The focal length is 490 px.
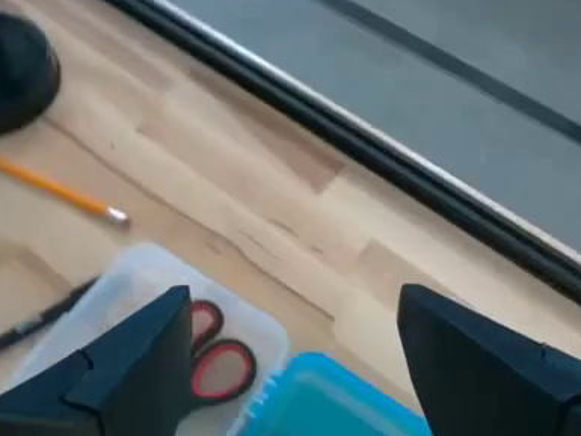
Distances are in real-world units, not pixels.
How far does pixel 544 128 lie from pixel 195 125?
1.638 m

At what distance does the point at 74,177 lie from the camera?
400 millimetres

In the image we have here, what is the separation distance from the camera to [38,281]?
0.353 m

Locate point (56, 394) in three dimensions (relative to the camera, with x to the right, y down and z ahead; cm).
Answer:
(-2.9, 2.2, 5.8)

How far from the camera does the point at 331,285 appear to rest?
0.379m

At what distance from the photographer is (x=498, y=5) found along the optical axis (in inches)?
79.94

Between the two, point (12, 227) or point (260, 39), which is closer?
point (12, 227)

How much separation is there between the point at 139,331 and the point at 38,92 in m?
0.407

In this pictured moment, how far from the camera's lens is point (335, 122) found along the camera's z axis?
0.441 metres

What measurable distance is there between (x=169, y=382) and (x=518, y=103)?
1945 millimetres

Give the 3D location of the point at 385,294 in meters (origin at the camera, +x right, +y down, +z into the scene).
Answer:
(0.072, 0.059, 0.381)

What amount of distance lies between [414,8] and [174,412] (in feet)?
6.992

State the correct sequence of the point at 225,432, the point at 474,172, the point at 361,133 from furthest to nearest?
the point at 474,172 → the point at 361,133 → the point at 225,432

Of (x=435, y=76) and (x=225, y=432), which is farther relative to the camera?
(x=435, y=76)

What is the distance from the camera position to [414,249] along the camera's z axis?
402mm

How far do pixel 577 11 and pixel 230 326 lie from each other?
7.456 feet

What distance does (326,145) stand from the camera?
1.448 feet

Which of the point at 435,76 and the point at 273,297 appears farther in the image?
the point at 435,76

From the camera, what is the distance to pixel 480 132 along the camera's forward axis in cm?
171.4

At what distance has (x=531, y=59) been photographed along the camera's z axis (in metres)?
1.905

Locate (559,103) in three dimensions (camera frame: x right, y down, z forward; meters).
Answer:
(0.952, -0.406, 1.810)

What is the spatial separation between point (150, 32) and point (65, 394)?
48.8 cm

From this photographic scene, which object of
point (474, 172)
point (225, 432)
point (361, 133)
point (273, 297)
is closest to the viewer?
point (225, 432)
